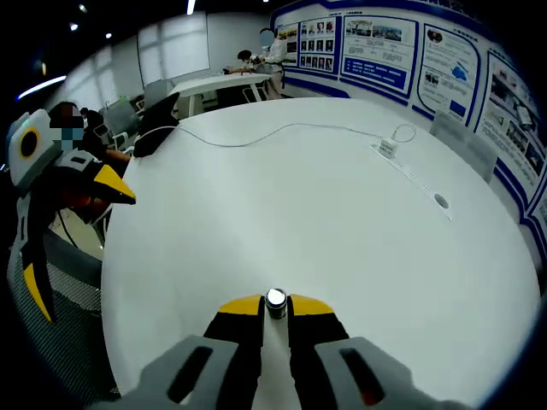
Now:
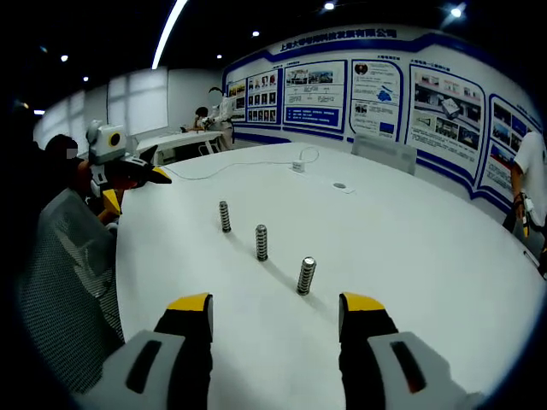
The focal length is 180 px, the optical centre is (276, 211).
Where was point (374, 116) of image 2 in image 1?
[446, 91]
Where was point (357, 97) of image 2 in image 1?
[429, 65]
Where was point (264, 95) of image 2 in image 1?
[320, 41]
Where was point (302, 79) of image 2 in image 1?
[365, 30]
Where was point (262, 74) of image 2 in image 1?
[318, 20]
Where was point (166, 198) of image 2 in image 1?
[175, 190]
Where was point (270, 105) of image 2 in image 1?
[326, 53]
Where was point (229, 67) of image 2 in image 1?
[278, 11]
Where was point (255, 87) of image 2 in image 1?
[309, 32]
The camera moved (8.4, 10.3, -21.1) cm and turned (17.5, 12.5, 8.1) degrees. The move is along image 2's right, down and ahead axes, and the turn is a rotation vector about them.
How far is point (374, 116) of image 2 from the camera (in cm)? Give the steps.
Same point in image 1: (446, 91)
Lens distortion: too large to triangulate
Estimated depth ~ 171.0 cm
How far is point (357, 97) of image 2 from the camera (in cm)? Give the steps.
Same point in image 1: (429, 65)
Lens distortion: too large to triangulate
Estimated depth ~ 175.5 cm
